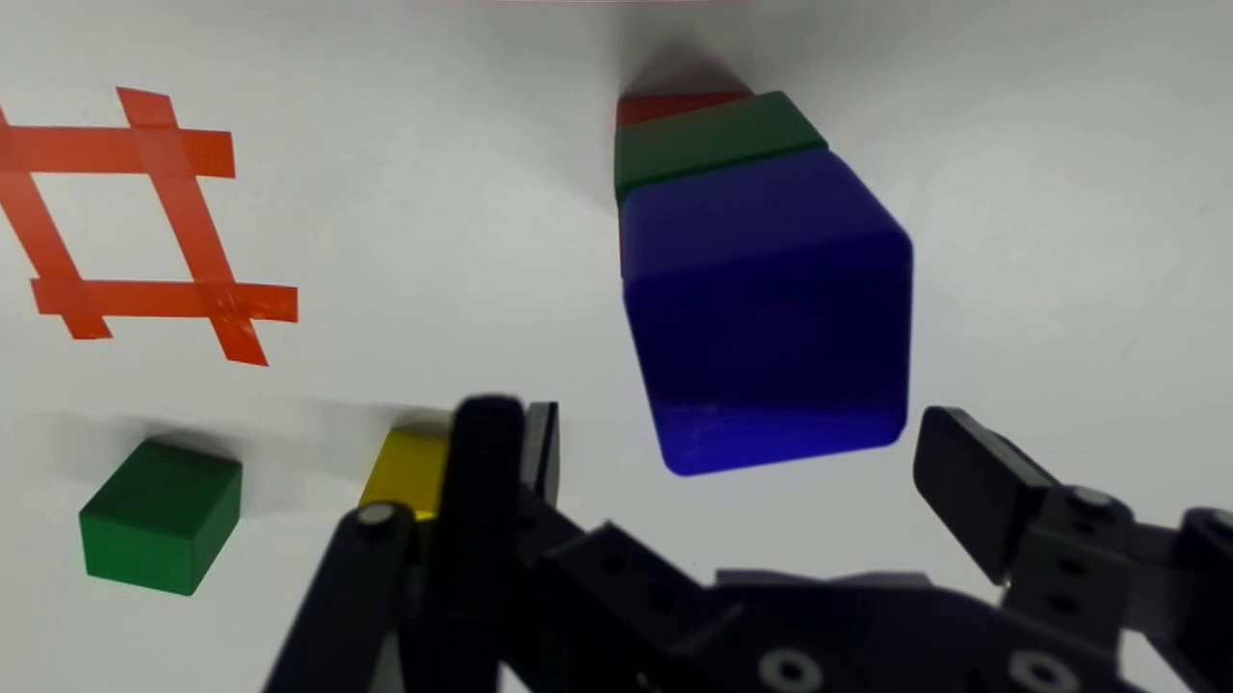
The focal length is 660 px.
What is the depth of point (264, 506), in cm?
36.8
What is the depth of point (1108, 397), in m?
0.319
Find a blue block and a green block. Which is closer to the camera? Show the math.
Blue block: at (764, 243), depth ≈ 12.0 cm
Green block: at (160, 516), depth ≈ 31.1 cm
Compare the depths: 12.0 < 31.1
Closer: blue block
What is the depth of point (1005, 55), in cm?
23.1
